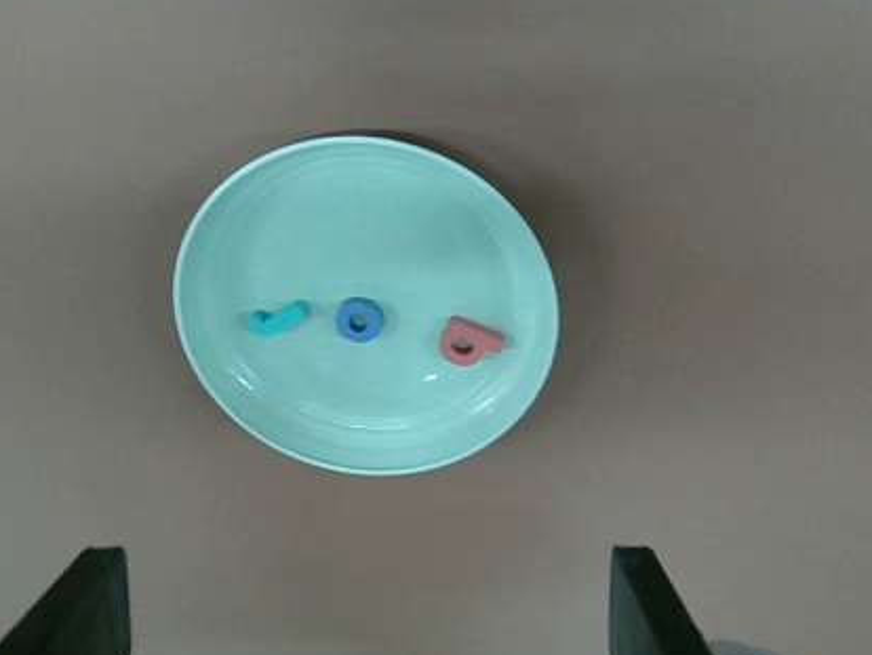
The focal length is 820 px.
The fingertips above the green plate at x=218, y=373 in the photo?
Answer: no
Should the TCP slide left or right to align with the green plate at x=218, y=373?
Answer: left
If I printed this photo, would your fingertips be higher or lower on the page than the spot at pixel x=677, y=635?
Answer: higher
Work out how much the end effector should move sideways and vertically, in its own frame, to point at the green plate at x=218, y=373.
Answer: 0.102 m left, 0.027 m down
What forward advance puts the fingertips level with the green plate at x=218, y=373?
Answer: approximately 0.278 m
